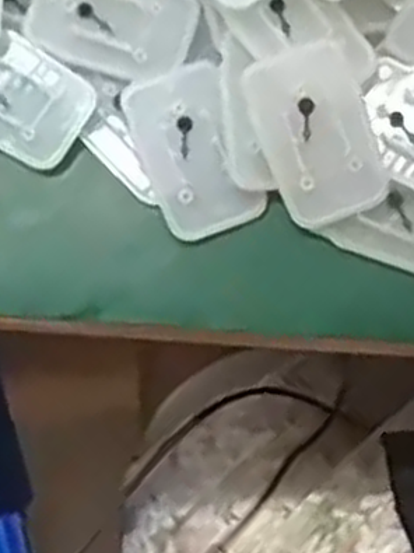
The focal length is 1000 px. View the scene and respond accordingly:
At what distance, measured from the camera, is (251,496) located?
512mm

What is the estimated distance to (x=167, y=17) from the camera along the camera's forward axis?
0.430 metres

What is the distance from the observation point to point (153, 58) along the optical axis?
43.2 centimetres

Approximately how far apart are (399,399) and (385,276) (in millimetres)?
122

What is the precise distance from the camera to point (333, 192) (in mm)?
408

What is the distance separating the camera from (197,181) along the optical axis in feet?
1.369

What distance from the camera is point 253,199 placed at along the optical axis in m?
0.415

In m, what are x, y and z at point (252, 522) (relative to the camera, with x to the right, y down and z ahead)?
(0.023, 0.126, 0.505)

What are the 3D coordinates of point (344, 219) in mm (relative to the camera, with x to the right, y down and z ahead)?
(57, -23, 409)

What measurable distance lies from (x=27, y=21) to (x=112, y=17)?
37 mm

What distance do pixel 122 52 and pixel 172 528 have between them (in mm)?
247

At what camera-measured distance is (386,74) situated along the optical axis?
417 millimetres

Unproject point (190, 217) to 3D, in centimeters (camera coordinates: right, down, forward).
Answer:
(-0.6, -2.4, 41.6)

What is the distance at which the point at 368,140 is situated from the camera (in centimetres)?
40.6

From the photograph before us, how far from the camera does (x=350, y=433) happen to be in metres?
0.519

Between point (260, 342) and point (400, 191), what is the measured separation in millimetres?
86
